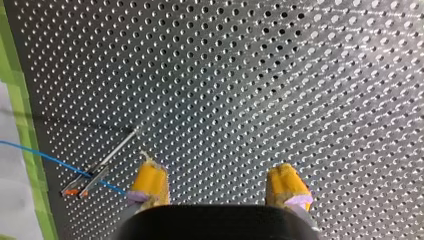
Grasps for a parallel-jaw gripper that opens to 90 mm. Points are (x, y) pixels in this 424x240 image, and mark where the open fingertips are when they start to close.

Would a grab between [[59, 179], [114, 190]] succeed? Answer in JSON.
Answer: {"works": true}

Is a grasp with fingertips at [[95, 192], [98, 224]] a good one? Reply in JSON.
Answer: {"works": false, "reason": "misses"}

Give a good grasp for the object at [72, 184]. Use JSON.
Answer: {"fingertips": [[63, 169], [106, 193]]}

